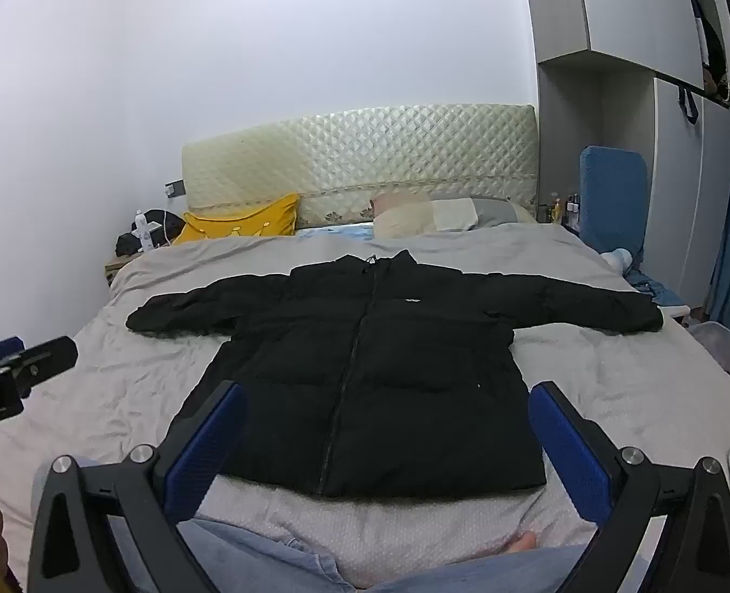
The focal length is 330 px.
**Question:** Camera-wise, pixel column 328, row 511 or pixel column 464, row 116, which is closer?
**Answer:** Pixel column 328, row 511.

**Question:** If I'm looking through this camera, how far away is pixel column 475, row 153? Report lengths in m.
**Answer:** About 1.30 m.

**Question:** Let me know whether pixel column 232, row 60 is farther from the camera than 0.5 m. (yes/no)
**Answer:** Yes.

**Question:** Could you estimate how far pixel column 395, row 69 is from the camera? Report lengths in m.
**Answer:** About 1.23 m.

**Question:** Checking: how far is pixel column 516, row 107 from my camera right now? Report lengths in m.
**Answer:** About 1.20 m.

**Question:** How far does the camera sit from pixel column 364, row 235? Report lengths in m.
**Answer:** About 1.25 m.

**Question:** If I drew a straight line from pixel column 516, row 107 to pixel column 475, row 153, how long would it be? Report lengths in m.
**Answer:** About 0.31 m.

